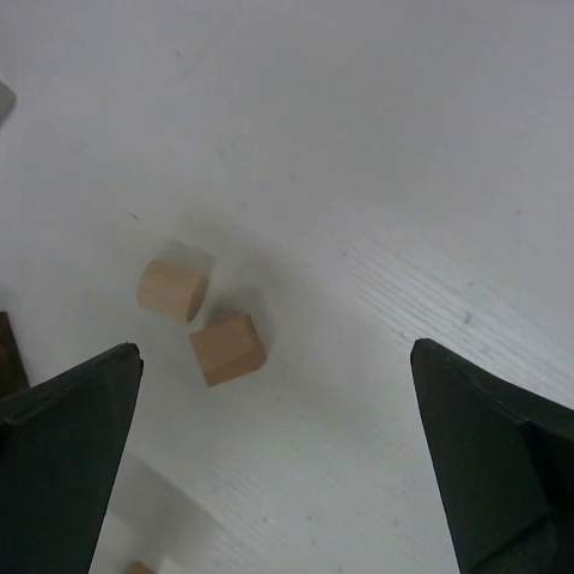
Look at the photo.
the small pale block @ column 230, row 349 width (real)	3.5 centimetres
